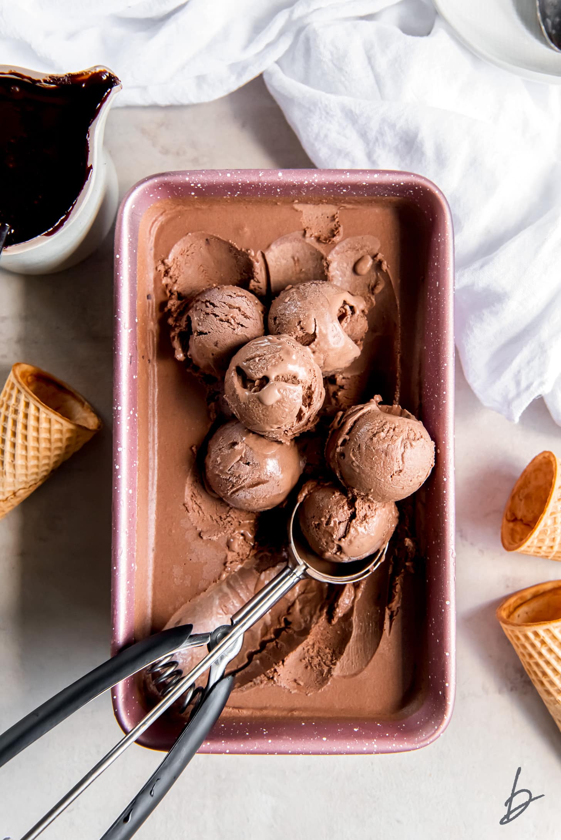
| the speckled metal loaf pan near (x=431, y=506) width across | 5.7 inches |
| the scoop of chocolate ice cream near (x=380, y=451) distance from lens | 12.3 inches |
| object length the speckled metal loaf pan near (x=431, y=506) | 9.8 inches |
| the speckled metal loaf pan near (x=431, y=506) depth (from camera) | 13.1 inches |
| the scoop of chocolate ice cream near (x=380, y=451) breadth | 1.7 inches |
